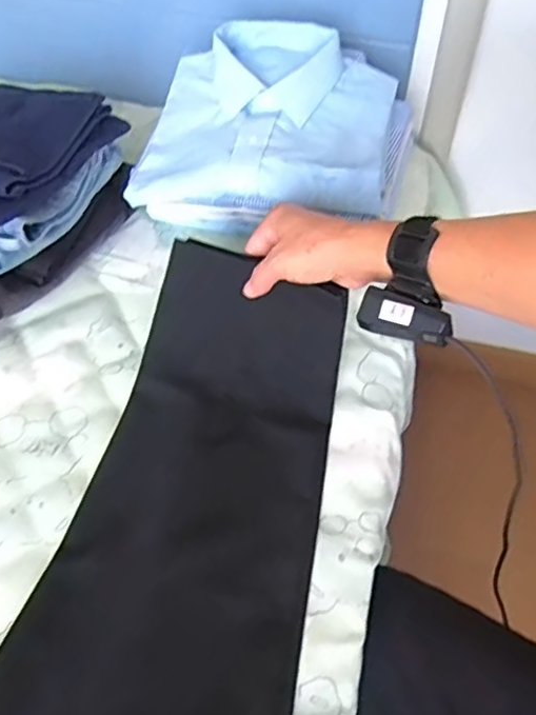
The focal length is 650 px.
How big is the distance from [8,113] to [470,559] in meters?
0.979

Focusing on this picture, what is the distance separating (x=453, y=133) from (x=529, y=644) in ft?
2.674

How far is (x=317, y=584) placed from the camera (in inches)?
20.32

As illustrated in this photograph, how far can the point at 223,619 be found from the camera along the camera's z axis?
48.6cm

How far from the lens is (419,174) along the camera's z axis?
90.1 centimetres

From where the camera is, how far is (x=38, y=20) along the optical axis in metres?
1.040

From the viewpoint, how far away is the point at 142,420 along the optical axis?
613 mm

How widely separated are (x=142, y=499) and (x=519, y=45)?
81.3cm

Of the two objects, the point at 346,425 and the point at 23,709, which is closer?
the point at 23,709

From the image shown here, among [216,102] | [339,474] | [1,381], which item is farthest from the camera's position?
[216,102]

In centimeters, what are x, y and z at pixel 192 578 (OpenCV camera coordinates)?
(-5.9, 17.2, 51.0)

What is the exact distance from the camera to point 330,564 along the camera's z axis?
52.7cm

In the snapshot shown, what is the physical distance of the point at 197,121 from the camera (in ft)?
2.595

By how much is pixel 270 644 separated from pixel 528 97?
2.943ft

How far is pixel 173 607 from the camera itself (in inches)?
19.31

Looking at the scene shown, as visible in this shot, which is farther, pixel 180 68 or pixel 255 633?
pixel 180 68

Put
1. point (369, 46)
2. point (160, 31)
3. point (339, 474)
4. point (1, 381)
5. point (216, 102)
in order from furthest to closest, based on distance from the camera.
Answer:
1. point (160, 31)
2. point (369, 46)
3. point (216, 102)
4. point (1, 381)
5. point (339, 474)

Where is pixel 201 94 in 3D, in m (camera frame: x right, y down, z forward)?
(-0.083, -0.328, 0.806)

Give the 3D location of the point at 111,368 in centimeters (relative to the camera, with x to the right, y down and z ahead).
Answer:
(-16.1, 1.1, 67.2)

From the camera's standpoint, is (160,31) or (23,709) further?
(160,31)

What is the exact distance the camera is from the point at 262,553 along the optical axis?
0.526 metres

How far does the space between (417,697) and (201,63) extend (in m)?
0.740

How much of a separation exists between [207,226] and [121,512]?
0.387m
